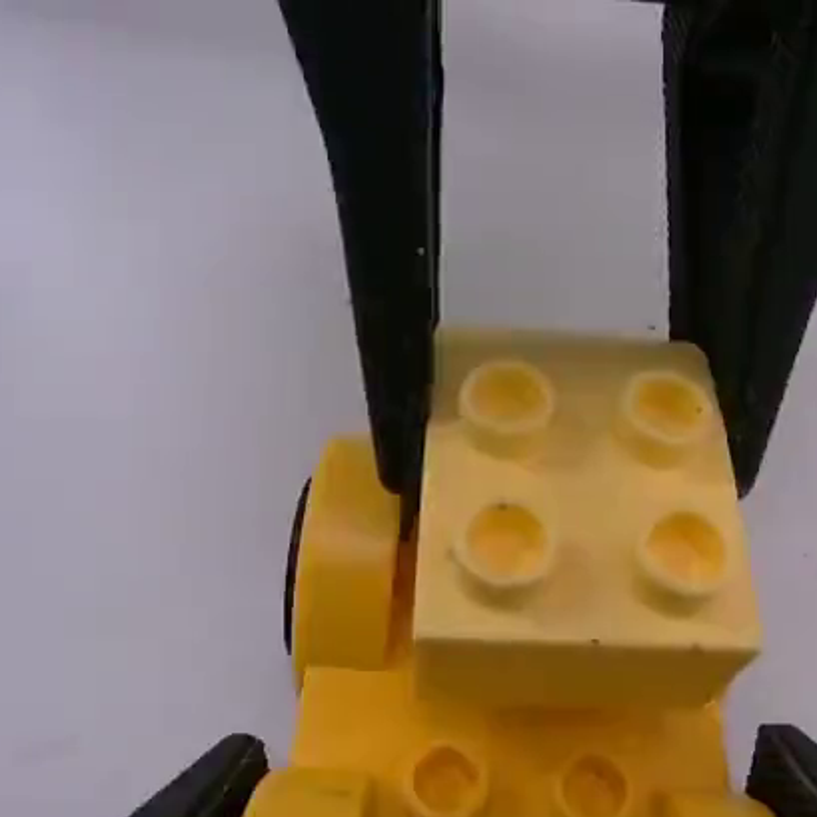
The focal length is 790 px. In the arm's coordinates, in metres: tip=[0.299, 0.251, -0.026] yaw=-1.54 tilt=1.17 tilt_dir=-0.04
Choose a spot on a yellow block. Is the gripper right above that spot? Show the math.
Yellow block: pixel (584, 580)
Going straight down, the gripper lands at: (519, 775)
Offset right in the picture ≈ 0.001 m
Offset up in the picture ≈ 0.007 m
Picture right, in the arm's axes = (cos(yaw), sin(yaw)) = (cos(-1.54), sin(-1.54)) = (0.031, -1.000)
Picture up, in the arm's axes = (-sin(yaw), cos(yaw)) = (1.000, 0.031)
Move = offset right × picture right + offset up × picture up = 0.001 × (0.031, -1.000) + 0.007 × (1.000, 0.031) = (0.007, -0.001) m
New position = tip + move = (0.299, 0.251) + (0.007, -0.001) = (0.306, 0.250) m
Length of the move = √(0.007² + (-0.001)²) = 0.007 m
Lined up (within 0.02 m)? 0.007 < 0.02, so yes
